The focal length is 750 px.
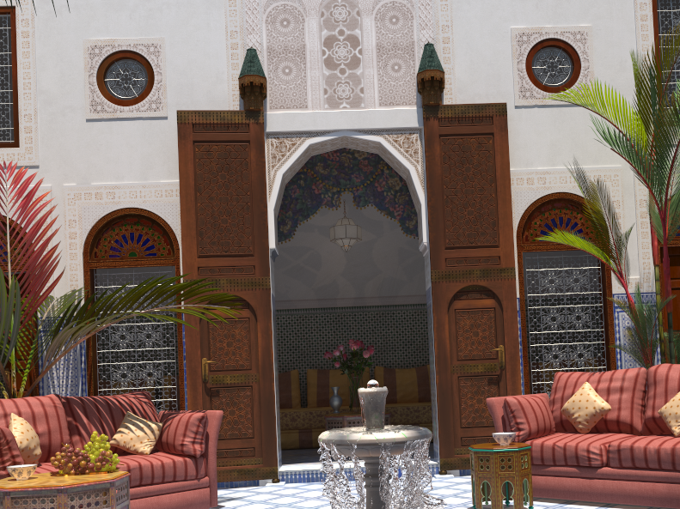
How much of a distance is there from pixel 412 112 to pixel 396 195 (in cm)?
59

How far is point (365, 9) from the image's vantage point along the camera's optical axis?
5.46m

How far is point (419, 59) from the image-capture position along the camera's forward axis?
5.40 meters

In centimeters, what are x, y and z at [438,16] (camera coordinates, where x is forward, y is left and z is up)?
(545, -68, 163)

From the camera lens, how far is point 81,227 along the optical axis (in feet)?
17.1

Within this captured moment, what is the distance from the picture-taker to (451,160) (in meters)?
5.22

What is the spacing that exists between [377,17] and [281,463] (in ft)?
10.4

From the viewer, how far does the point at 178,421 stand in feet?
13.2

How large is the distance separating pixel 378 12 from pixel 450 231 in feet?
5.28

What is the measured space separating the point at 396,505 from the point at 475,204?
2.88m

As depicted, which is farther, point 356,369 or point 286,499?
point 356,369

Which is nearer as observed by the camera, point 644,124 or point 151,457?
point 151,457

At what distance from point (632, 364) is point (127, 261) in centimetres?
351

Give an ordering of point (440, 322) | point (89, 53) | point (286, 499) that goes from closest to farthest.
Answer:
point (286, 499)
point (440, 322)
point (89, 53)

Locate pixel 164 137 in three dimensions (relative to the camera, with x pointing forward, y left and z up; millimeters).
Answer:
(5313, 1187, 780)

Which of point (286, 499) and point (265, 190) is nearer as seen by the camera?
point (286, 499)

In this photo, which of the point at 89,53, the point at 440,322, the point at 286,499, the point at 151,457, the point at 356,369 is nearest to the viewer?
the point at 151,457

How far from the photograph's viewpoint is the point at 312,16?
17.9 ft

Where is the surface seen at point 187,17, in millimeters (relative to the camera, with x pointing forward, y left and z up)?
(5457, 1036, 1603)

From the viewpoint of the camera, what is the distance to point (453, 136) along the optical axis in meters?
5.25

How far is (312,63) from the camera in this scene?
17.7ft

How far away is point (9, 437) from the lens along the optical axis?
3291mm

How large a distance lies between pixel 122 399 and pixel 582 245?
2.84 m
